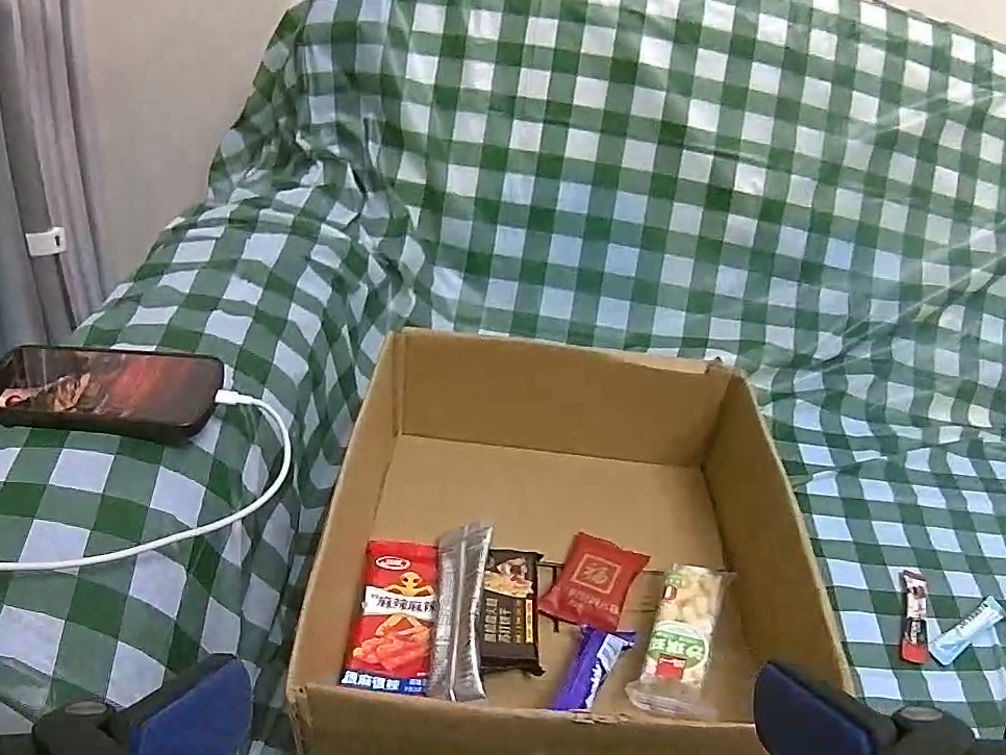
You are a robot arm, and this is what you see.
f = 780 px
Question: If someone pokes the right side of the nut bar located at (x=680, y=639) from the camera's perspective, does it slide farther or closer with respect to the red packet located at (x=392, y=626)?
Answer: closer

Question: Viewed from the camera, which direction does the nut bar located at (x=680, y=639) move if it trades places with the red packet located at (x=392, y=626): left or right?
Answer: left

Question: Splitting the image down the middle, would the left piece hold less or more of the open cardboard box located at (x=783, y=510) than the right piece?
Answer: less

